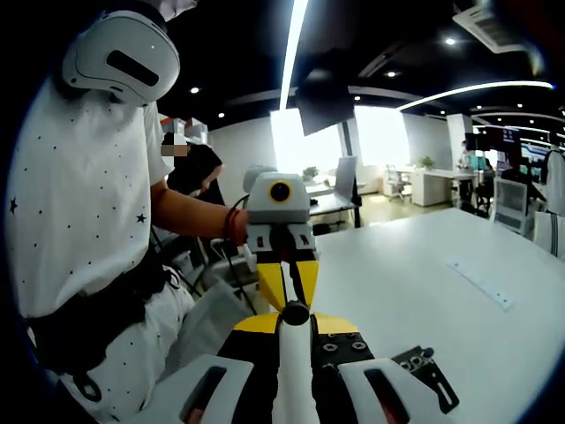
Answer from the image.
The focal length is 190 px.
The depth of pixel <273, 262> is 17.6 centimetres.
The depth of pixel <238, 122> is 417.7 centimetres.
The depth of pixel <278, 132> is 423.8 centimetres.
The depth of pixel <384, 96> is 377.1 centimetres.
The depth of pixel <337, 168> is 116.7 centimetres.
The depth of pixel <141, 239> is 16.8 centimetres.
